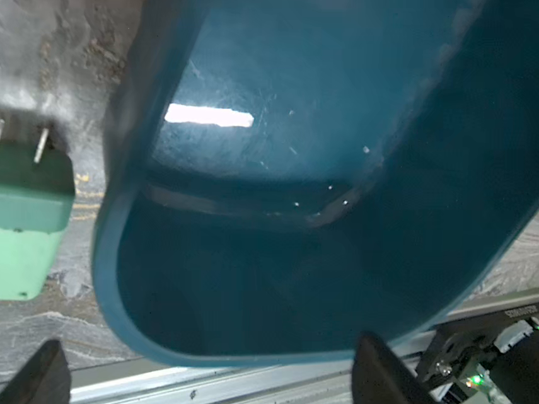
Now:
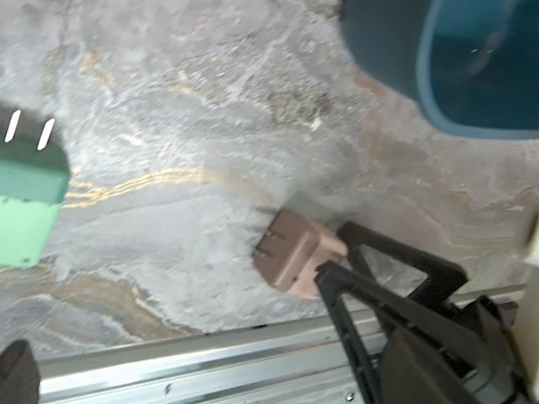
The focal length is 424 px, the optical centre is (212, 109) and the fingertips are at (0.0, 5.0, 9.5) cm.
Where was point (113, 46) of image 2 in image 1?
[127, 27]
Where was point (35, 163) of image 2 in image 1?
[27, 185]
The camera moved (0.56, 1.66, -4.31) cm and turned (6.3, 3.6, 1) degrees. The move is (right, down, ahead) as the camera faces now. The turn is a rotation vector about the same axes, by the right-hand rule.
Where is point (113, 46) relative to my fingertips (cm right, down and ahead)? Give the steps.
Same point in image 1: (127, 27)
Lens distortion: small
Without the rotation = (127, 27) rotated by (-6.3, -3.6, -1) degrees = (99, 75)
Disparity in y = 75 - 46 = 29 px
Pixels from centre = 75 - 109 = -34 px
Depth = (focal length * move down - pixels from centre * move ahead) / disparity = (424 * 1.66 - (-34) * (-4.31)) / 29 = (703.84 - 146.54) / 29 = 557.3 / 29 = 19.2 cm
Right of the camera: about -4.5 cm
Down from the camera: about -2.7 cm
Offset = (right, down, depth) - fingertips = (-4.5, -2.7, 19.2) - (0.0, 5.0, 9.5) = (-4.5, -7.7, 9.7) cm
Between the fingers? no
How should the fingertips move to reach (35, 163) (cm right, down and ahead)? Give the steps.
Same point in image 1: (27, 185)
Lens distortion: small
Without the rotation = (27, 185) rotated by (-6.3, -3.6, -1) degrees = (-9, 241)
Disparity in y = 241 - 163 = 78 px
Pixels from centre = 241 - 109 = 132 px
Depth = (focal length * move down - pixels from centre * move ahead) / disparity = (424 * 1.66 - 132 * (-4.31)) / 78 = (703.84 - (-568.92)) / 78 = 1272.76 / 78 = 16.3 cm
Right of the camera = (x - centre x) * depth / focal length = (35 - 212) * 16.3 / 424 = -6.8 cm
Down from the camera = (y - centre y) * depth / focal length = (163 - 109) * 16.3 / 424 = 2.1 cm
Offset = (right, down, depth) - fingertips = (-6.8, 2.1, 16.3) - (0.0, 5.0, 9.5) = (-6.8, -2.9, 6.8) cm
Between the fingers? no
